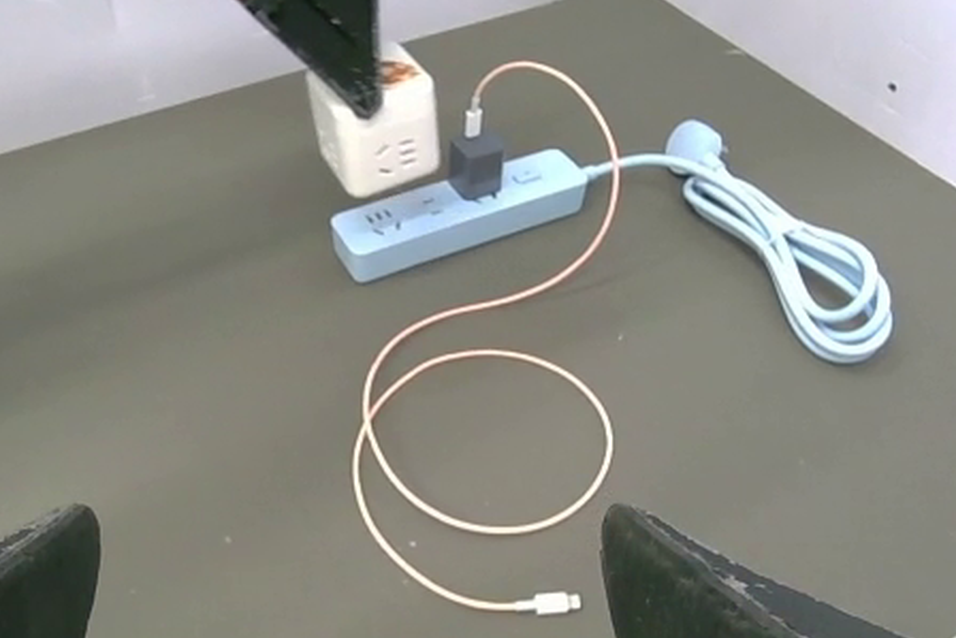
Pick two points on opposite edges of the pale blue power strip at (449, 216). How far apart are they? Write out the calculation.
Actual span ≈ 17.8 cm
Opposite edges: (338, 252), (587, 174)
Span in the image = √((587 − 338)² + (252 − 174)²) = 261 px
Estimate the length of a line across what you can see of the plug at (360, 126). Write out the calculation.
Actual span ≈ 6.7 cm
Opposite edges: (319, 141), (434, 102)
Span in the image = √((434 − 319)² + (141 − 102)²) = 121 px
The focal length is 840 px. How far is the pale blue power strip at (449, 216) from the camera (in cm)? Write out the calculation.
Depth = focal length × actual span / span in the image = 840 × 17.8 / 261 = 57.3 cm
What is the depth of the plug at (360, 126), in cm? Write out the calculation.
Depth = focal length × actual span / span in the image = 840 × 6.7 / 121 = 46.5 cm
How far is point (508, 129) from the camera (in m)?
0.642
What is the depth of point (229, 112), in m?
0.668
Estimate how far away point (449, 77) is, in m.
0.692
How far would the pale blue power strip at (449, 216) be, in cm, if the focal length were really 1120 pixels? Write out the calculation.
Depth = focal length × actual span / span in the image = 1120 × 17.8 / 261 = 76.4 cm
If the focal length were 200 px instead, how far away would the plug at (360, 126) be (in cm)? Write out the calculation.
Depth = focal length × actual span / span in the image = 200 × 6.7 / 121 = 11.1 cm
